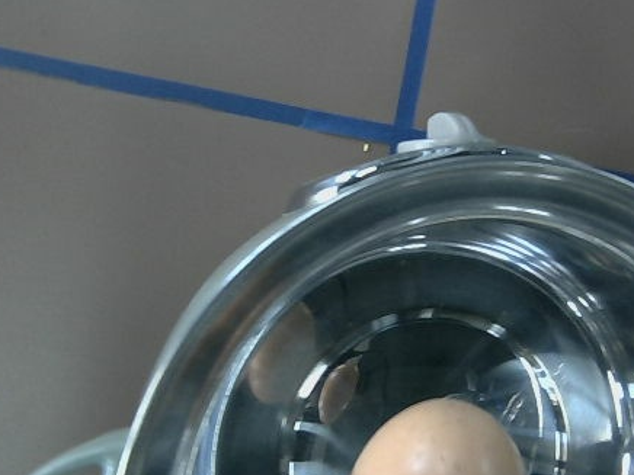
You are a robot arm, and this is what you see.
1. hey which is further back, point (365, 285) or point (211, 331)
Point (365, 285)
2. hey which is further back, point (569, 360) or point (98, 135)
Point (98, 135)
3. hey which is further back, point (242, 138) or point (562, 310)
Point (242, 138)
4. What distance is there between point (569, 360) and point (592, 311)? Roughly is fine. Say it as you would aloud.
Three centimetres
